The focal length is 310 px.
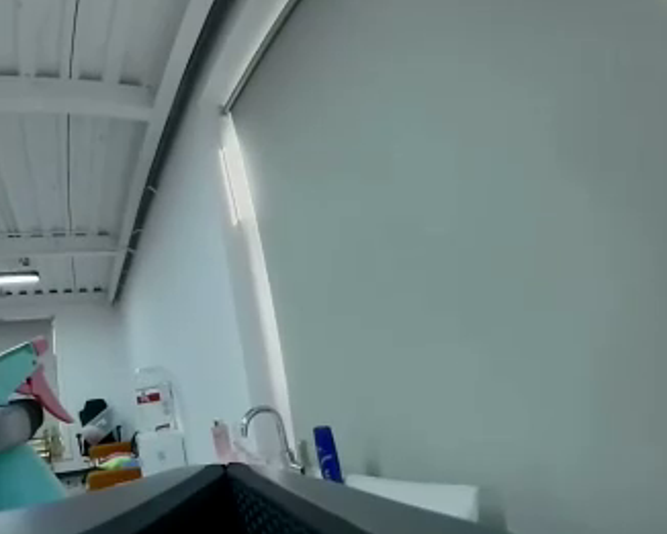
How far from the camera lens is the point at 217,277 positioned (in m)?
1.366

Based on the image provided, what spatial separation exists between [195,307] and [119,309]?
370.8 centimetres

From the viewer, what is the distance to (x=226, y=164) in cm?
149.0

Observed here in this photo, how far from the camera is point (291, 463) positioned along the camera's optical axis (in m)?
0.835

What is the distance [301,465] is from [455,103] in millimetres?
1089

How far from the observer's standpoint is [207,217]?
4.799ft

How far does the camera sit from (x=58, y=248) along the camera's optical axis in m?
2.419

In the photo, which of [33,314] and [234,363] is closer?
[234,363]

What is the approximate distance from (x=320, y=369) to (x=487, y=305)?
1.999 ft

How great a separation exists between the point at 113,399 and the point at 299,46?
4947mm

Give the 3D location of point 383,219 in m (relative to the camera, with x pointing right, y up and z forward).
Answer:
(0.148, 0.137, 0.949)

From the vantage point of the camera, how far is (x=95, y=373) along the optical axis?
3580 mm

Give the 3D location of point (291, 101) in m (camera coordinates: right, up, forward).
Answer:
(-0.142, 0.696, 1.251)

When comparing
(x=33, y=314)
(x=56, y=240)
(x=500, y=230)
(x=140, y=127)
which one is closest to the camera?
(x=500, y=230)

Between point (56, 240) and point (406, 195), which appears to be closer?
point (406, 195)

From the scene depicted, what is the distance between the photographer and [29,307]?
3208 millimetres

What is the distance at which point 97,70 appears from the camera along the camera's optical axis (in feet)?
4.380

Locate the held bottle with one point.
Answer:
[7, 371]
